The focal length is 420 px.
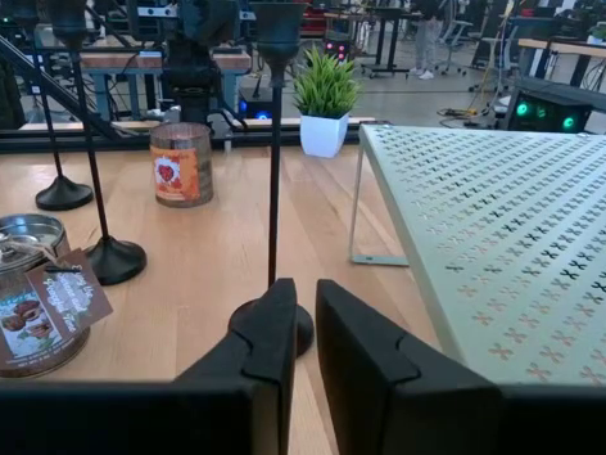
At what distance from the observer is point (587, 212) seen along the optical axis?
23.8 centimetres

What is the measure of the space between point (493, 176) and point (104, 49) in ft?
6.469

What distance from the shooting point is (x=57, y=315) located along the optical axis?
9.97 inches

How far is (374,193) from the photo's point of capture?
0.585 meters

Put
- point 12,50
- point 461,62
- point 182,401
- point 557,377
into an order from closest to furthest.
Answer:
point 182,401 < point 557,377 < point 12,50 < point 461,62

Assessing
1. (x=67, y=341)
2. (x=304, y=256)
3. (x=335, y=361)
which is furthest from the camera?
(x=304, y=256)

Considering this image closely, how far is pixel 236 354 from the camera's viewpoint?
0.065 metres

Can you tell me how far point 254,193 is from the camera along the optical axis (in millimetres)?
564

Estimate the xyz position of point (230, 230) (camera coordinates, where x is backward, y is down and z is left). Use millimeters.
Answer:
(-471, 4, 83)

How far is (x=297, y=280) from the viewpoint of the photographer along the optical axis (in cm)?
39.5

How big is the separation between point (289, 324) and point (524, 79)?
405.3 cm

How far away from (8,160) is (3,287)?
1.656ft

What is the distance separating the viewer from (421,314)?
0.367m

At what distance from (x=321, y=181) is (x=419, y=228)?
40.9cm

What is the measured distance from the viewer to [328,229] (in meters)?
0.489

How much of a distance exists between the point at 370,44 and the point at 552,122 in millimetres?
3355

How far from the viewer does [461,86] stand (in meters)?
5.264

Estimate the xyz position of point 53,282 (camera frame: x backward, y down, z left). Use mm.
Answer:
(-249, 34, 157)

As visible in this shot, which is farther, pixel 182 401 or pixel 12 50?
pixel 12 50

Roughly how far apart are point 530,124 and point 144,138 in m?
3.425

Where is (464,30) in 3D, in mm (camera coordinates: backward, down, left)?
(-5254, -2417, -1962)

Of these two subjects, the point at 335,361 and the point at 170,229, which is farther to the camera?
the point at 170,229

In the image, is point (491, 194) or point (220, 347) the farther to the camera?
point (491, 194)
